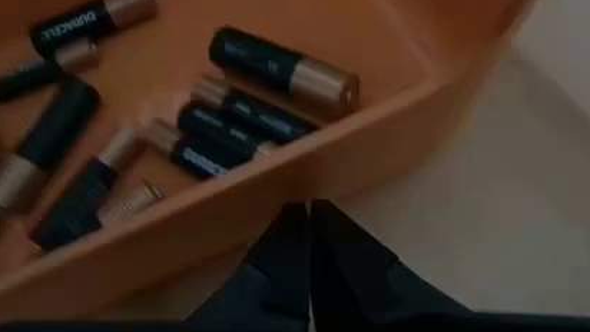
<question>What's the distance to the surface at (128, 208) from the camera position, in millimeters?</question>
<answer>136 mm</answer>
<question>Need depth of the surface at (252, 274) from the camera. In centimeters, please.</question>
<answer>7.0 cm</answer>
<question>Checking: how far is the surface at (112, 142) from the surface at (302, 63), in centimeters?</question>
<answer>6.7 cm</answer>
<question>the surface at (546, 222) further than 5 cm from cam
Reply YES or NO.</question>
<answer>YES</answer>
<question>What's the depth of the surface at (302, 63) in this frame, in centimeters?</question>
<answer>14.3 cm</answer>
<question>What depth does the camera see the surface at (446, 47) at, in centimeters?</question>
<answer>14.5 cm</answer>
